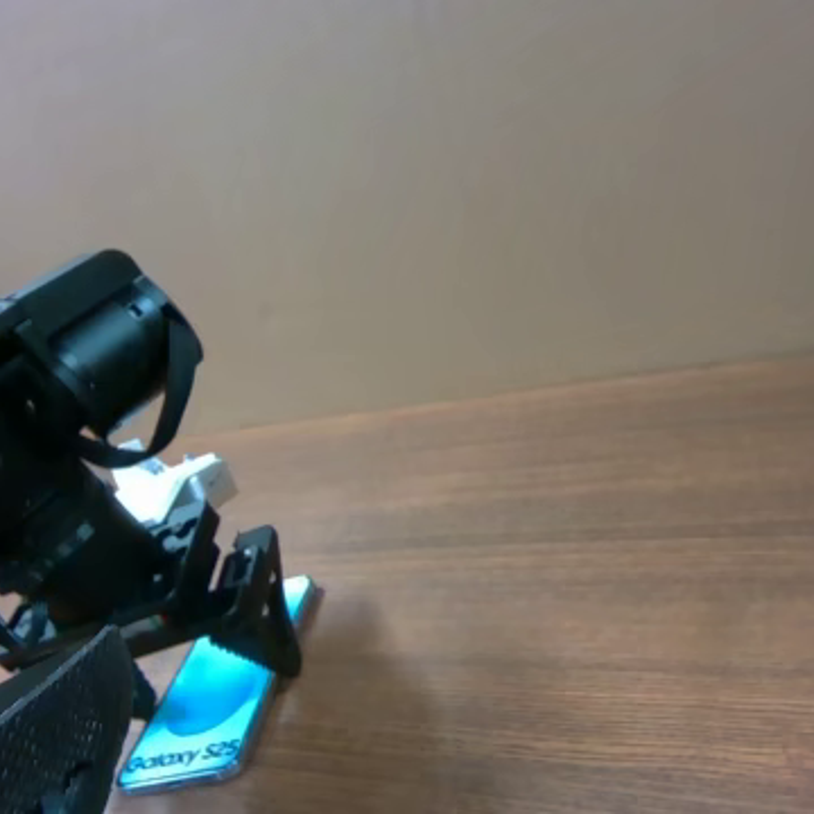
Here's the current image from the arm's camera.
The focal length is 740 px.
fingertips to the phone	13.4 in.
